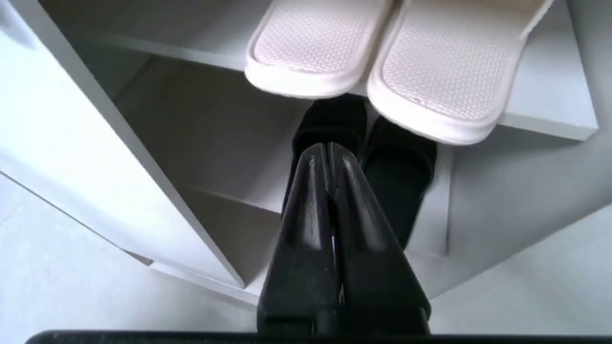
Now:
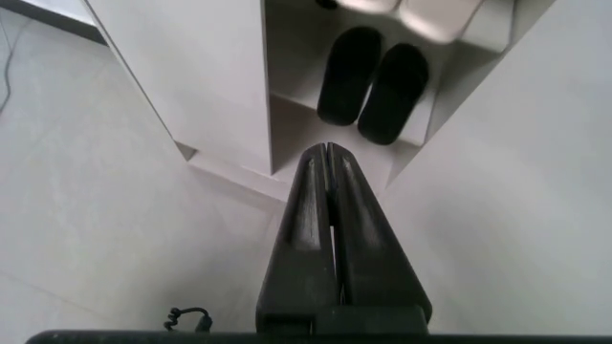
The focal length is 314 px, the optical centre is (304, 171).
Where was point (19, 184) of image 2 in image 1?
out of view
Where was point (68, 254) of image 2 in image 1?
out of view
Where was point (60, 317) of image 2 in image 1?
out of view
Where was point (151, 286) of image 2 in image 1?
out of view
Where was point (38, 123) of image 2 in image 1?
out of view
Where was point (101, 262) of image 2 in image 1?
out of view
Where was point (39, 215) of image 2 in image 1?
out of view
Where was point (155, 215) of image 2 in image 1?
hidden
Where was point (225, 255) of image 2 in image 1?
out of view
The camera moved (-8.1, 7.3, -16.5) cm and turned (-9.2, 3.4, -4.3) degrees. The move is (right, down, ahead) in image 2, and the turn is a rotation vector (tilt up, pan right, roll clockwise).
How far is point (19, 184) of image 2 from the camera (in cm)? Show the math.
Match in image 1: out of view, so can't triangulate
Estimated depth ≈ 92.5 cm
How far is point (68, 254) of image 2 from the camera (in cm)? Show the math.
Match in image 1: out of view, so can't triangulate
Estimated depth ≈ 83.6 cm
